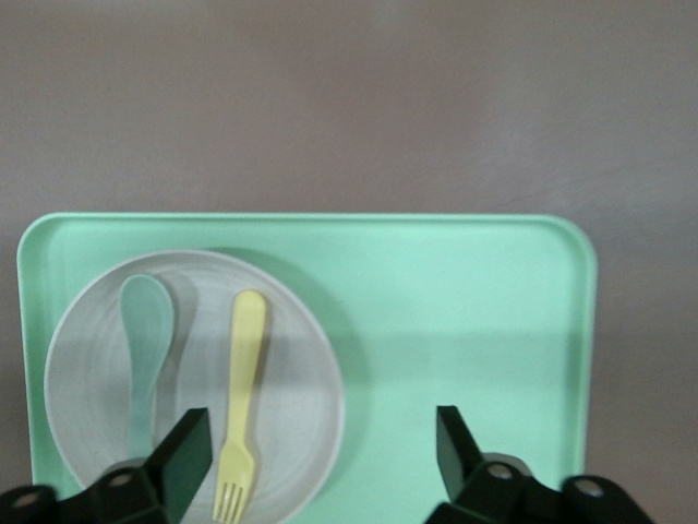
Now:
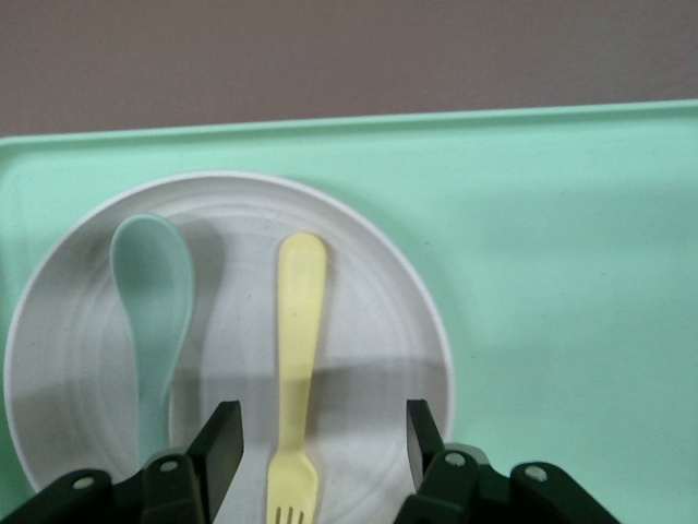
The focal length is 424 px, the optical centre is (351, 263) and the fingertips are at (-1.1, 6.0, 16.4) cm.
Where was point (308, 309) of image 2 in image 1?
[251, 344]
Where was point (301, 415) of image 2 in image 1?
[242, 417]
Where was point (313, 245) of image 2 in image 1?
[257, 299]
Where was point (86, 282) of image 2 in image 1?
[102, 313]
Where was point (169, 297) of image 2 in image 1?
[157, 329]
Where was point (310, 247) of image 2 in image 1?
[254, 300]
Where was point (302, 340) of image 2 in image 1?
[246, 364]
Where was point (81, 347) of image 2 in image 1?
[96, 358]
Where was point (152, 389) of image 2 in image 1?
[141, 392]
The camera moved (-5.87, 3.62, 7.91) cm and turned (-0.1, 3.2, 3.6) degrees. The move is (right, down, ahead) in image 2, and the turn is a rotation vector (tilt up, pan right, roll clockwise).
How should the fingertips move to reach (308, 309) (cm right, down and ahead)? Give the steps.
Match in image 1: (251, 344)
Lens distortion: small
Without the rotation = (251, 344) rotated by (0.1, -3.2, -3.6) degrees = (231, 351)
Parallax in x = 231 - 308 = -77 px
Pixels from centre = 231 - 351 = -120 px
Depth = (focal length × move right - pixels from centre × move ahead) / parallax = (424 × (-5.87) - (-120) × 7.91) / (-77) = (-2488.88 - (-949.2)) / (-77) = -1539.68 / (-77) = 20.0 cm
Right of the camera = (x - centre x) × depth / focal length = (308 - 351) × 20.0 / 424 = -2.0 cm
Down from the camera = (y - centre y) × depth / focal length = (309 - 263) × 20.0 / 424 = 2.2 cm
From the fingertips = (right, down, depth) - fingertips = (-2.0, 2.2, 20.0) - (-1.1, 6.0, 16.4) = (-0.9, -3.8, 3.6) cm
Would the fingertips close on that exact spot? no
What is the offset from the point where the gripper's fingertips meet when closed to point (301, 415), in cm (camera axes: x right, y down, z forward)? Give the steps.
Match in image 1: (242, 417)
Lens distortion: small
Without the rotation = (242, 417) rotated by (0.1, -3.2, -3.6) degrees = (227, 426)
Parallax in x = 227 - 301 = -74 px
Pixels from centre = 227 - 351 = -124 px
Depth = (focal length × move right - pixels from centre × move ahead) / parallax = (424 × (-5.87) - (-124) × 7.91) / (-74) = (-2488.88 - (-980.84)) / (-74) = -1508.04 / (-74) = 20.4 cm
Right of the camera = (x - centre x) × depth / focal length = (301 - 351) × 20.4 / 424 = -2.4 cm
Down from the camera = (y - centre y) × depth / focal length = (415 - 263) × 20.4 / 424 = 7.3 cm
From the fingertips = (right, down, depth) - fingertips = (-2.4, 7.3, 20.4) - (-1.1, 6.0, 16.4) = (-1.3, 1.3, 4.0) cm
Would the fingertips close on that exact spot? no
